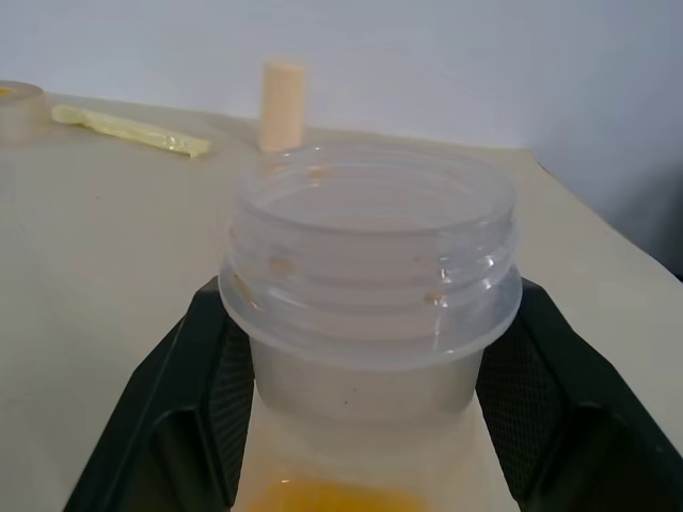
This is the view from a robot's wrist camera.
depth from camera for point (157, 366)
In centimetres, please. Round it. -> 6 centimetres or so.
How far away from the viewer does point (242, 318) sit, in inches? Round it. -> Looks like 3 inches.
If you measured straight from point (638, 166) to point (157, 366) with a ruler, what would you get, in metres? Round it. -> My estimate is 0.95 metres.
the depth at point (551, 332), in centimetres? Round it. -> Point (551, 332) sits about 7 centimetres away.
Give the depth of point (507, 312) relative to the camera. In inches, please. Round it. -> About 3 inches.
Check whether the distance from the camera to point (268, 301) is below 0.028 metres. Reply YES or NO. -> NO.
